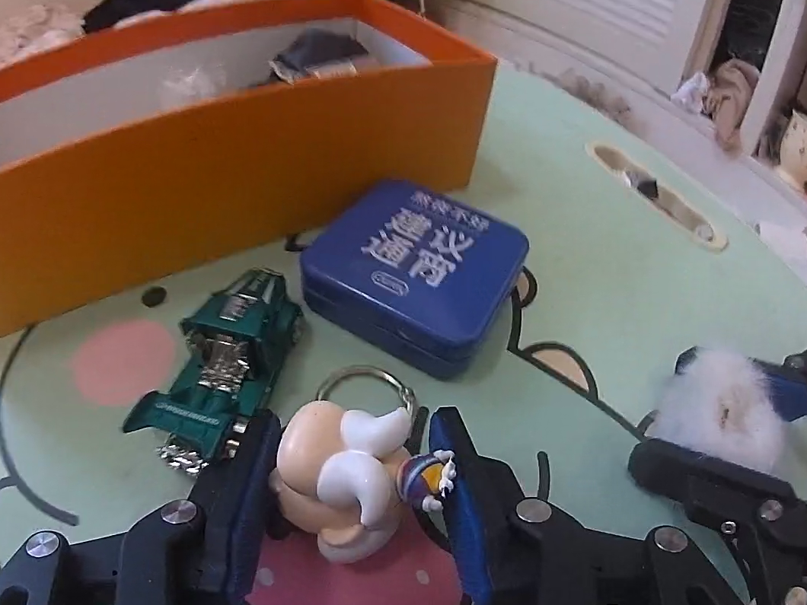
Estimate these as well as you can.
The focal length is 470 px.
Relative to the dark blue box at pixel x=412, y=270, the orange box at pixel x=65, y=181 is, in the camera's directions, 10.4 centimetres to the left, 2.6 centimetres up and 2.8 centimetres back.
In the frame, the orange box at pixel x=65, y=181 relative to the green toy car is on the left.
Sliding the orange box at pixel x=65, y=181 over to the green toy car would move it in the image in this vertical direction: down.
